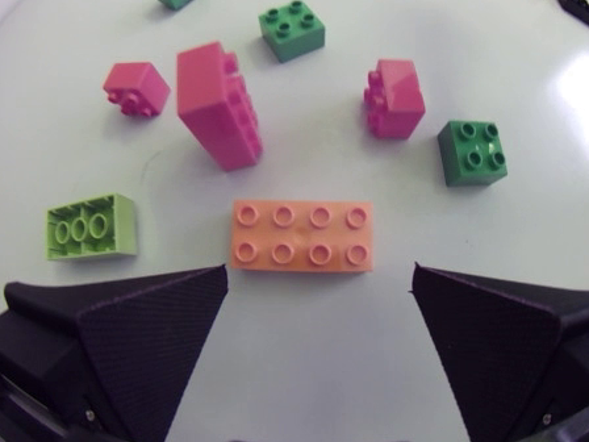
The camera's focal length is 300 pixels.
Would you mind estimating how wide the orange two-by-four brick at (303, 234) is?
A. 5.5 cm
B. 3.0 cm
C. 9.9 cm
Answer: B
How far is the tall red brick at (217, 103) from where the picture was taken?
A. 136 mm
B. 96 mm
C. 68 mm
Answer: B
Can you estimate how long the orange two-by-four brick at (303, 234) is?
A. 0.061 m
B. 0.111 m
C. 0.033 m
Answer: A
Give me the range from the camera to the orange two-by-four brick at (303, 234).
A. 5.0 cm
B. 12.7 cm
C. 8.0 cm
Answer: B
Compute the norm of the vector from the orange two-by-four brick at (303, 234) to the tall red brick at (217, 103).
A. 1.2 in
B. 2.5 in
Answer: B
